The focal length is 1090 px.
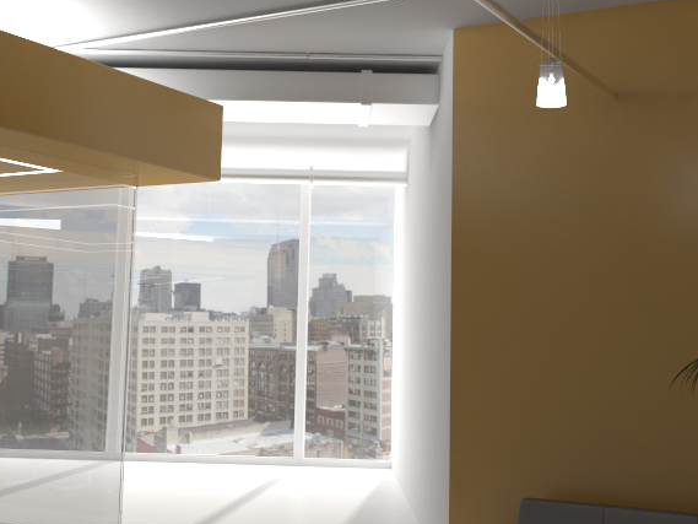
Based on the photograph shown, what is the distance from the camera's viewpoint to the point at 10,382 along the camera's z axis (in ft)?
27.1

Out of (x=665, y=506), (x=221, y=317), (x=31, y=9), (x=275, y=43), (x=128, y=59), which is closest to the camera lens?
(x=665, y=506)

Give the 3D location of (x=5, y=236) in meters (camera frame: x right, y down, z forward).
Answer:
(-2.63, -0.20, 8.22)

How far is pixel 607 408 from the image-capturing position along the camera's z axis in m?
8.27

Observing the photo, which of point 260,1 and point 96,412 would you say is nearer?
point 260,1

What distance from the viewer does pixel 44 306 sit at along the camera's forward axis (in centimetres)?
858

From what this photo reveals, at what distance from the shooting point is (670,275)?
26.6ft

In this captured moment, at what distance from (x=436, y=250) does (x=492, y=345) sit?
1756mm

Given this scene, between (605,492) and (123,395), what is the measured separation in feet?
13.3

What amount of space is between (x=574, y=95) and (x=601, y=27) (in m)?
0.56

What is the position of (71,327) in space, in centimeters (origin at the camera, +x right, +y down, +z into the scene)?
(-226, 53, 885)

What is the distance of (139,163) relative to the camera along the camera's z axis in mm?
8967

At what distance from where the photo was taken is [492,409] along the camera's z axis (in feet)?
28.5

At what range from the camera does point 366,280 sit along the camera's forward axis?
1703 centimetres

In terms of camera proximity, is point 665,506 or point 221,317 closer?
point 665,506

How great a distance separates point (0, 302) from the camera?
8181mm

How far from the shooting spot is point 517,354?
28.3ft

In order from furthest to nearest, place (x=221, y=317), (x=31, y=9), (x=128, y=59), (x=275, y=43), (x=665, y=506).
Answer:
(x=221, y=317) → (x=128, y=59) → (x=275, y=43) → (x=31, y=9) → (x=665, y=506)

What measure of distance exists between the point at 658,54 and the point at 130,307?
15.9ft

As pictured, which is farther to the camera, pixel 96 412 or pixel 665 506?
pixel 96 412

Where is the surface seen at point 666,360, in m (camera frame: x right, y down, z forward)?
(2.31, 0.71, 8.08)

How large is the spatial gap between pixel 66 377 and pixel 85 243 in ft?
3.63

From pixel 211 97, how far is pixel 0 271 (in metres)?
2.93
